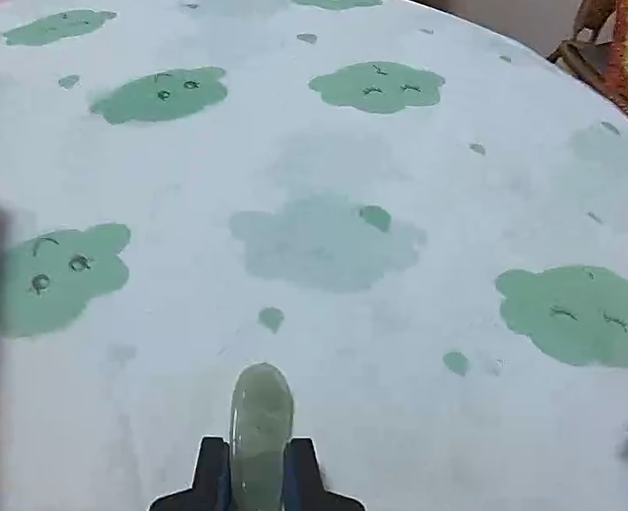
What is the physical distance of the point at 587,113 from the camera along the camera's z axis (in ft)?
0.859

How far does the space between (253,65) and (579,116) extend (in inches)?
7.03

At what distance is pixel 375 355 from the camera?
0.146m

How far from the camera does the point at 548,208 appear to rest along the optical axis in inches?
7.96

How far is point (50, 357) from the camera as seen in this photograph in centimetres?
13.2

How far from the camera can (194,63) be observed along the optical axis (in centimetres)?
25.1

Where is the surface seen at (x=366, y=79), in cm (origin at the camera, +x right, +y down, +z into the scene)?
(2.8, -9.0, 25.5)

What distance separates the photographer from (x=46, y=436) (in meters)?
0.116

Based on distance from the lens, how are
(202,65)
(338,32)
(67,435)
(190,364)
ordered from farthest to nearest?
1. (338,32)
2. (202,65)
3. (190,364)
4. (67,435)

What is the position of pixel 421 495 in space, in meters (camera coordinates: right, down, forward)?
(0.028, 0.059, 0.119)

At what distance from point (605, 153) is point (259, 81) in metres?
0.179

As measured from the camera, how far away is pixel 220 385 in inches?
5.28

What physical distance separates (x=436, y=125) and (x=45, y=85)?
0.193 meters

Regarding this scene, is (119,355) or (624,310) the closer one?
(119,355)

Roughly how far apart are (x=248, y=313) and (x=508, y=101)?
0.191m

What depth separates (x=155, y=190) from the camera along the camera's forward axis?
0.605ft

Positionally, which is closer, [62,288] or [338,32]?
[62,288]

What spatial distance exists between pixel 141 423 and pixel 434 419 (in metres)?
0.078

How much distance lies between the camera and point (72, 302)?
14.6 cm

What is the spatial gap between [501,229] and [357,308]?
0.072 meters

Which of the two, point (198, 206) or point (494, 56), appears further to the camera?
point (494, 56)

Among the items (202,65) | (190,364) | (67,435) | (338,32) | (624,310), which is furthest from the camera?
(338,32)

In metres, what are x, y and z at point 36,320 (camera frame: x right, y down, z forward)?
(-0.083, 0.018, 0.140)
